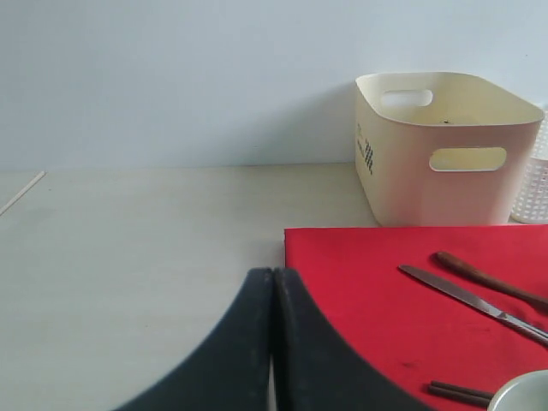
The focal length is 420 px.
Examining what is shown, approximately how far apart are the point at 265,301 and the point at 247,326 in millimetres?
11

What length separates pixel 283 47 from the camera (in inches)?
23.36

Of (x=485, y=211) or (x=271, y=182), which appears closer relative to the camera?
(x=485, y=211)

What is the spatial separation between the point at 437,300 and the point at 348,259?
0.284ft

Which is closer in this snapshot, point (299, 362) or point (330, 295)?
point (299, 362)

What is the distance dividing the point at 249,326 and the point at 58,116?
2.156ft

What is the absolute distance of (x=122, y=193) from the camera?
61.0cm

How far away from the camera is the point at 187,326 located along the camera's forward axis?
37.6cm

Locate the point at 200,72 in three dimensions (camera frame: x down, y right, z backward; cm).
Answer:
(-16.5, -10.3, -61.0)

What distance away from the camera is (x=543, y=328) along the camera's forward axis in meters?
0.337

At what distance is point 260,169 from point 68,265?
30.9 cm

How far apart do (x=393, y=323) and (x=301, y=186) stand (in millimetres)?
292

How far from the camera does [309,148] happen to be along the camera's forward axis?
666mm

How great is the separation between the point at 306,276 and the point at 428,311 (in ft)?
0.353

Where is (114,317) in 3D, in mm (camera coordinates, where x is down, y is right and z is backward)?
(120, -145, -390)

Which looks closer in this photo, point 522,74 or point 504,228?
point 504,228

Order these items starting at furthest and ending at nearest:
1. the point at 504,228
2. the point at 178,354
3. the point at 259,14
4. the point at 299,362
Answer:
the point at 259,14
the point at 504,228
the point at 178,354
the point at 299,362

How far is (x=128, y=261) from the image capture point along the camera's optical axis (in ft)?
1.527

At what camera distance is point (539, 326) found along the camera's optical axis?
1.112ft

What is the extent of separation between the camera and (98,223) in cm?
54.0

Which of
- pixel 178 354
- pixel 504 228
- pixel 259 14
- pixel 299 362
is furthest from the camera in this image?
pixel 259 14

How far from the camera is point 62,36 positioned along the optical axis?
23.15 inches

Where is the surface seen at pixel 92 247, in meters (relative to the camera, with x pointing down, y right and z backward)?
(0.071, -0.209, -0.492)
